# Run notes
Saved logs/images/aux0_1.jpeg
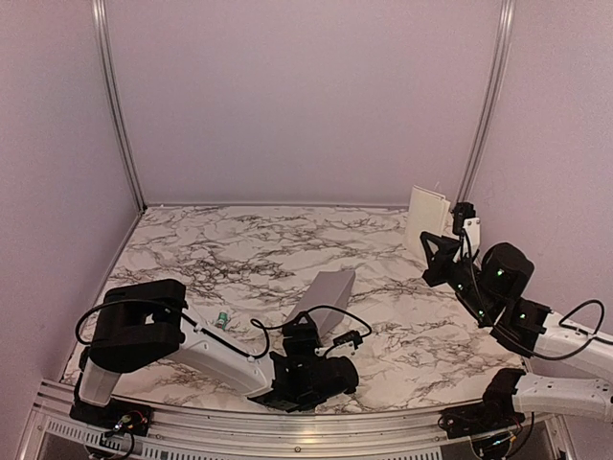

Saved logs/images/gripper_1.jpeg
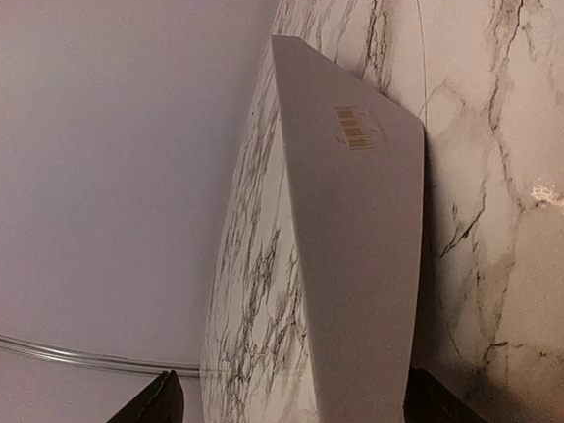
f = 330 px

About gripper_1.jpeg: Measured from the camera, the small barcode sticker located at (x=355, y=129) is 127mm away.
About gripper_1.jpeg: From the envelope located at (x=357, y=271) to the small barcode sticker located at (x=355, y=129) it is 61mm.
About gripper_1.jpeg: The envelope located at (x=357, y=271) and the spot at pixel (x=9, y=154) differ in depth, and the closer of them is the envelope located at (x=357, y=271).
